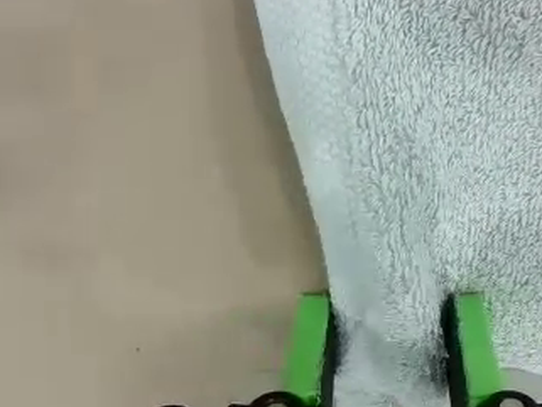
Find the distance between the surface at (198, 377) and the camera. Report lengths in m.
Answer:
0.169
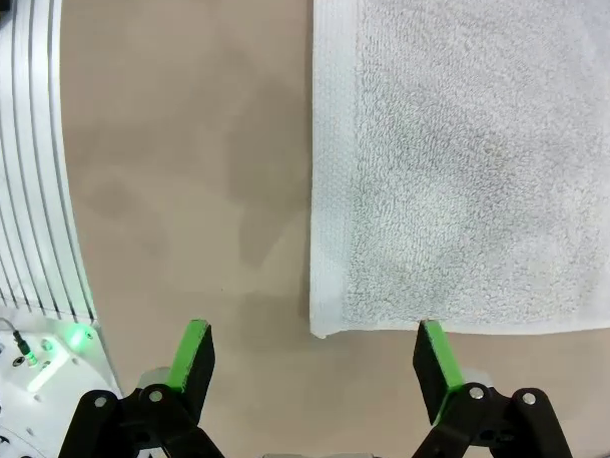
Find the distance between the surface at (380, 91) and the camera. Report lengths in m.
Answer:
0.135
